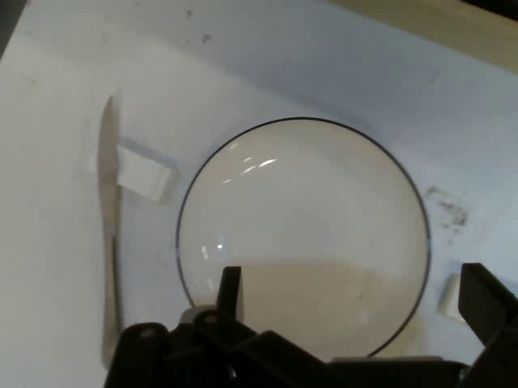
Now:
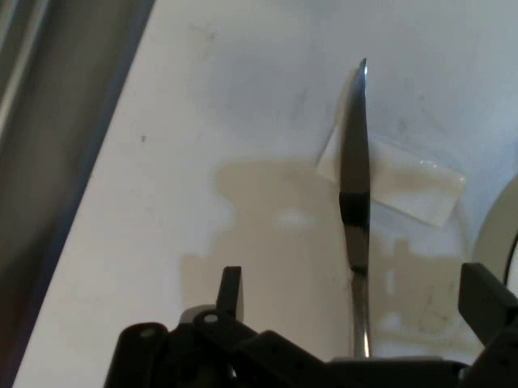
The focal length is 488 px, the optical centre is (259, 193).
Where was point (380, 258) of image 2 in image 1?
[126, 230]
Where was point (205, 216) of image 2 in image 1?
[15, 205]
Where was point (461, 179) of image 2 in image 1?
[170, 174]
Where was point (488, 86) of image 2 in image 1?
[192, 118]
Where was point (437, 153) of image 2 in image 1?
[163, 160]
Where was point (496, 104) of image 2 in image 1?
[197, 129]
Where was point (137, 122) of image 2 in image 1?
out of view
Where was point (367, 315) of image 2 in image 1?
[115, 271]
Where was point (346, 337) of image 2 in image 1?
[101, 287]
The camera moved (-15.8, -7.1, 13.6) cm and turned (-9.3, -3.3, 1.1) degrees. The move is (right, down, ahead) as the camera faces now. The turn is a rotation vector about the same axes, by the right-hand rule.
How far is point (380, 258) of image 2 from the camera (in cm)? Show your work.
Match in image 1: (126, 230)
Lens distortion: small
Without the rotation = (126, 230) rotated by (9.3, 3.3, -1.1) degrees = (156, 153)
Disparity in x = 156 - 380 = -224 px
Pixels from centre = 156 - 259 = -103 px
Depth = (focal length * move right - pixels from centre * move ahead) / disparity = (488 * (-15.8) - (-103) * 13.6) / (-224) = (-7710.4 - (-1400.8)) / (-224) = -6309.6 / (-224) = 28.2 cm
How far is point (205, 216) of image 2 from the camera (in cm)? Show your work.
Match in image 1: (15, 205)
Lens distortion: small
Without the rotation = (15, 205) rotated by (9.3, 3.3, -1.1) degrees = (47, 130)
Disparity in x = 47 - 205 = -158 px
Pixels from centre = 47 - 259 = -212 px
Depth = (focal length * move right - pixels from centre * move ahead) / disparity = (488 * (-15.8) - (-212) * 13.6) / (-158) = (-7710.4 - (-2883.2)) / (-158) = -4827.2 / (-158) = 30.6 cm
